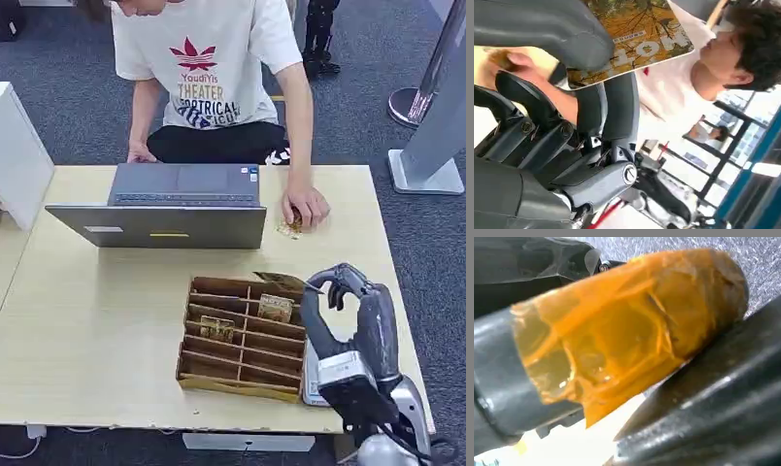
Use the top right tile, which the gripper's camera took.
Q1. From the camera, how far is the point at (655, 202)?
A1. 182.2 centimetres.

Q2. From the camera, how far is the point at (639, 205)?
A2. 180.9 centimetres.

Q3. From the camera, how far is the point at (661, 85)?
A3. 88.6 centimetres.

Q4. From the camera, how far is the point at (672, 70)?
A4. 88.0 centimetres.

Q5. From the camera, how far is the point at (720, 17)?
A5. 279.7 centimetres.

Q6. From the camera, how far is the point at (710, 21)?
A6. 262.6 centimetres.

